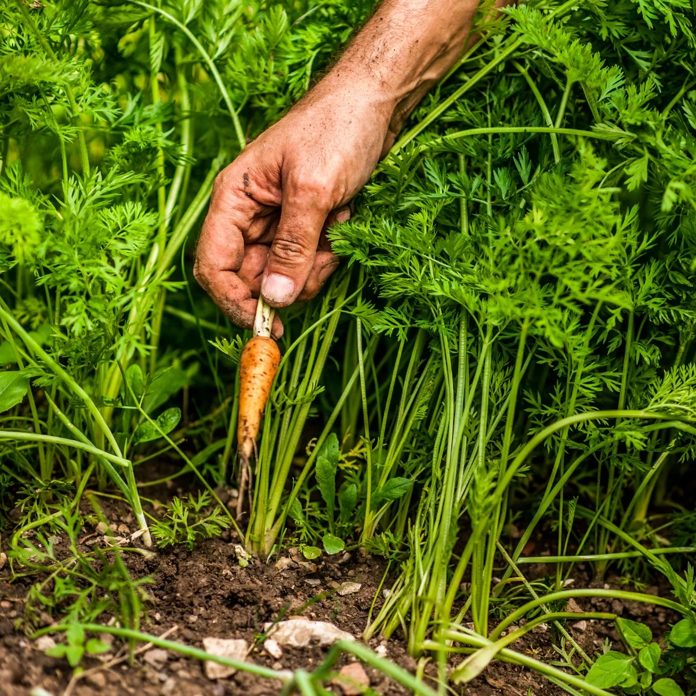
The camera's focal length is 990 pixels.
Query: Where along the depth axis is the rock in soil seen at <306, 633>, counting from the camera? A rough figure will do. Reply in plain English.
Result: Looks like 53 cm.
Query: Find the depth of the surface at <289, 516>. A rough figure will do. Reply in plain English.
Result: Its depth is about 63 cm.
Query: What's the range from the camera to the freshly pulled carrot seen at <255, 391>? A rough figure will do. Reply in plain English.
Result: Roughly 59 cm from the viewpoint.
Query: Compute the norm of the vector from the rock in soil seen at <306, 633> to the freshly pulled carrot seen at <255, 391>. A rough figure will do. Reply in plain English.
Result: Around 14 cm, point to point.
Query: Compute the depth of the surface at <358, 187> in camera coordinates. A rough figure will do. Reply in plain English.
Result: Close to 61 cm.
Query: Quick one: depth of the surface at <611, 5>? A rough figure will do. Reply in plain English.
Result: Estimated at 59 cm.
